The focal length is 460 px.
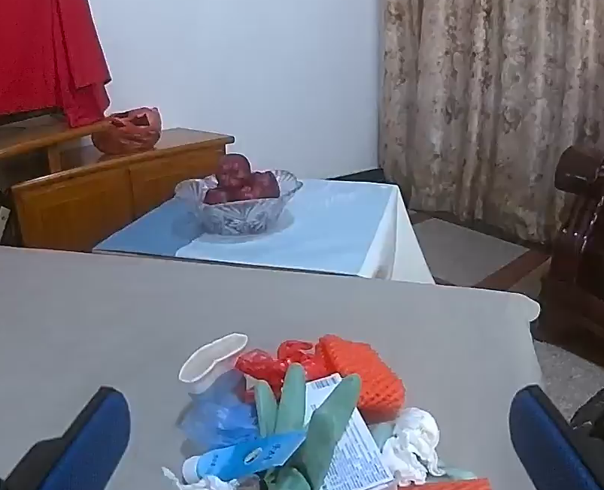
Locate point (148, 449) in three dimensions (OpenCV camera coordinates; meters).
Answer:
(-0.154, 0.200, 0.408)

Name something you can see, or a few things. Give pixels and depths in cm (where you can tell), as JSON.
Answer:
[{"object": "grey table", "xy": [17, 344], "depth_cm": 57.6}, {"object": "glass fruit bowl", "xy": [238, 211]}, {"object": "white carton", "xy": [355, 461], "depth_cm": 31.6}, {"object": "small white-clothed table", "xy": [332, 230], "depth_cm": 94.6}]

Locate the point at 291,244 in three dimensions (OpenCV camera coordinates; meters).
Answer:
(-0.020, -0.001, 0.883)

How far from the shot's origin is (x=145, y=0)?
1.703 meters

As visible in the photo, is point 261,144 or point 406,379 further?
point 261,144

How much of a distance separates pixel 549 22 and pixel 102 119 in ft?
6.427

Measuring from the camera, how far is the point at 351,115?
2716 millimetres

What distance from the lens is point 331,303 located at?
668 millimetres

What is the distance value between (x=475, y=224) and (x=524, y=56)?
0.950 metres

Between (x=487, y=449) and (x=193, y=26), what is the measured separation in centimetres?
203.6

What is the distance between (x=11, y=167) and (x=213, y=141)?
31.54 inches

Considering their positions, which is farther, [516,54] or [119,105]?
[516,54]

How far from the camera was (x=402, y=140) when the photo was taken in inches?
106.58

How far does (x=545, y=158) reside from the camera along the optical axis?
199.1 cm

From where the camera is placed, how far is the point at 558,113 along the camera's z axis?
6.181 ft

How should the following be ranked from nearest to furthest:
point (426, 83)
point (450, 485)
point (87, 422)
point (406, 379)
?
point (87, 422)
point (450, 485)
point (406, 379)
point (426, 83)

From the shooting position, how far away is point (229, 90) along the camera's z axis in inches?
83.80

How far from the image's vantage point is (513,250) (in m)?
2.095
